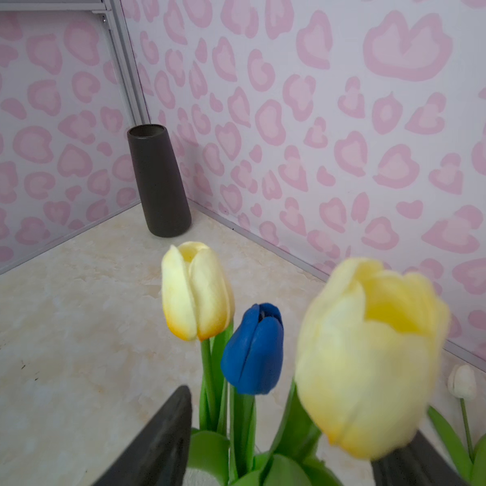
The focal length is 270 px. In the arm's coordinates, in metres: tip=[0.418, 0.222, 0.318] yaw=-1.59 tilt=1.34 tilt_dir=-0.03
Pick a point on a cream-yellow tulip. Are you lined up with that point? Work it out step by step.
Cream-yellow tulip: at (197, 296)
Going straight down, the gripper lands at: (274, 415)
Offset right in the picture ≈ -0.035 m
Offset up in the picture ≈ 0.038 m
Picture right, in the arm's axes = (cos(yaw), sin(yaw)) = (cos(-1.59), sin(-1.59)) = (-0.019, -1.000)
Picture up, in the arm's axes = (-sin(yaw), cos(yaw)) = (1.000, -0.019)
Move = offset right * picture right + offset up * picture up = -0.035 * (-0.019, -1.000) + 0.038 * (1.000, -0.019) = (0.039, 0.034) m
Goal = tip + move = (0.418, 0.222) + (0.039, 0.034) = (0.457, 0.256) m
Length of the move = sqrt(0.039^2 + 0.034^2) = 0.052 m
Lined up (within 0.02 m)? 0.052 >= 0.02, so no
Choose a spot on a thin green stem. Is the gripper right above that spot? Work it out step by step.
Thin green stem: at (462, 399)
Going straight down, the gripper lands at: (274, 415)
Offset right in the picture ≈ 0.274 m
Offset up in the picture ≈ 0.120 m
Picture right, in the arm's axes = (cos(yaw), sin(yaw)) = (cos(-1.59), sin(-1.59)) = (-0.019, -1.000)
Picture up, in the arm's axes = (-sin(yaw), cos(yaw)) = (1.000, -0.019)
Move = offset right * picture right + offset up * picture up = 0.274 * (-0.019, -1.000) + 0.120 * (1.000, -0.019) = (0.115, -0.276) m
Goal = tip + move = (0.418, 0.222) + (0.115, -0.276) = (0.533, -0.054) m
Length of the move = sqrt(0.115^2 + (-0.276)^2) = 0.299 m
Lined up (within 0.02 m)? 0.299 >= 0.02, so no
